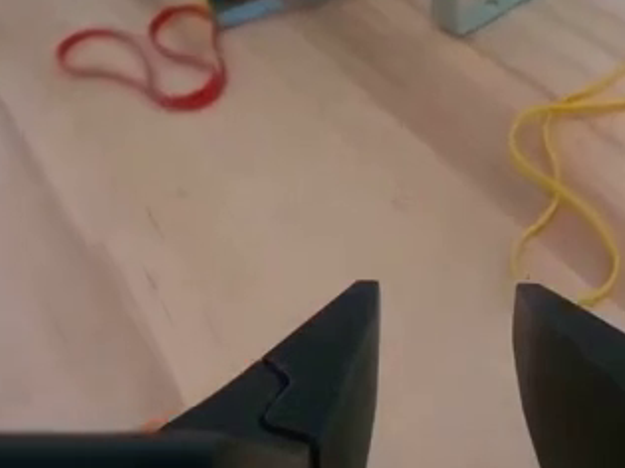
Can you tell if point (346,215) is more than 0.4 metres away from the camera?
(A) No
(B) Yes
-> A
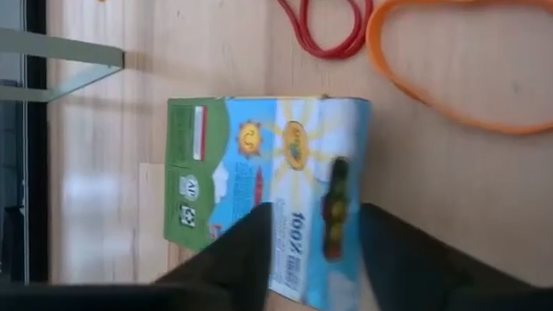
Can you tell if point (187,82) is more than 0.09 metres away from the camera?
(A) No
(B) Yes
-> B
